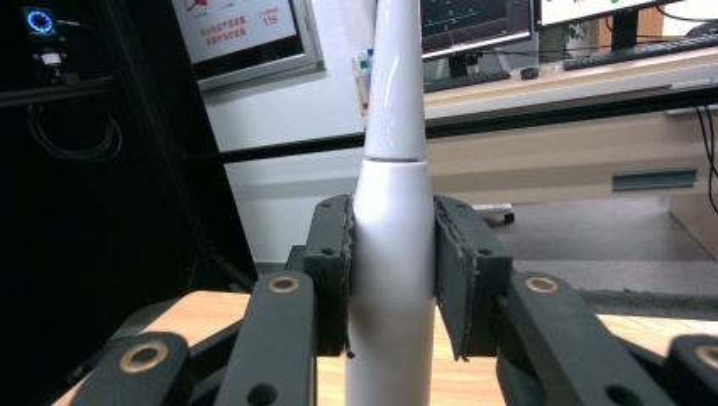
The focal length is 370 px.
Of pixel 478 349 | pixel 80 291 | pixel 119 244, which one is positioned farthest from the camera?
pixel 119 244

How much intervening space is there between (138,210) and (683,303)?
6.240ft

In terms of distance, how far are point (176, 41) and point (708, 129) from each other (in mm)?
1759

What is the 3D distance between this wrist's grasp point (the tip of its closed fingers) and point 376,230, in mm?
20

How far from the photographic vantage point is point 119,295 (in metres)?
1.34

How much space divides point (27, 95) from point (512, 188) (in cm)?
154.6

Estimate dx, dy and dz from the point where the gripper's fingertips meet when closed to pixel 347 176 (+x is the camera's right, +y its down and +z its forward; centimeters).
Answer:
(-5.1, -11.1, 137.5)

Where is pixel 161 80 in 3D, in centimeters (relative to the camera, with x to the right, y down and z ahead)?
(-74.5, -46.4, 138.6)

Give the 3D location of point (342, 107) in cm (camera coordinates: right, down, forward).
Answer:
(-5.8, -36.0, 139.2)

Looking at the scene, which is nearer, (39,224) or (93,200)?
(39,224)

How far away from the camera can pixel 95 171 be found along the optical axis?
1.26 m

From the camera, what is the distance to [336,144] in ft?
3.72

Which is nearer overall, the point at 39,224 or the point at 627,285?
the point at 39,224

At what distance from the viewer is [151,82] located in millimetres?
1312

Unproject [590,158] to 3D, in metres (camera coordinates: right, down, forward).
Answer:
(0.754, -0.145, 1.190)

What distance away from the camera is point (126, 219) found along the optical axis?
1355mm

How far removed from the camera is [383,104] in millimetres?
91

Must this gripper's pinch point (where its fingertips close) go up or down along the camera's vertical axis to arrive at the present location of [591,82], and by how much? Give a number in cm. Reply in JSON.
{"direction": "up", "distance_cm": 36.1}

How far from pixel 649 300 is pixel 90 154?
191.7 centimetres

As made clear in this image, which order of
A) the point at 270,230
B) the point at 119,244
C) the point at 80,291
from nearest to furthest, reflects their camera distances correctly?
1. the point at 80,291
2. the point at 119,244
3. the point at 270,230

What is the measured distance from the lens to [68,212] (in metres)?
1.19

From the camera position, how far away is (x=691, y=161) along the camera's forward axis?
110.9cm

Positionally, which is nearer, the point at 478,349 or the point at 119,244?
the point at 478,349

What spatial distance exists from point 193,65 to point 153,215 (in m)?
0.64

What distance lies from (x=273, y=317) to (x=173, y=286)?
169.9 cm

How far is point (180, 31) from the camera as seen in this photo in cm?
135.8

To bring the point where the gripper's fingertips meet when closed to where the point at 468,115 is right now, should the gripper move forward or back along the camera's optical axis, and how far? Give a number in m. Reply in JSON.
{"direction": "forward", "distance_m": 0.965}
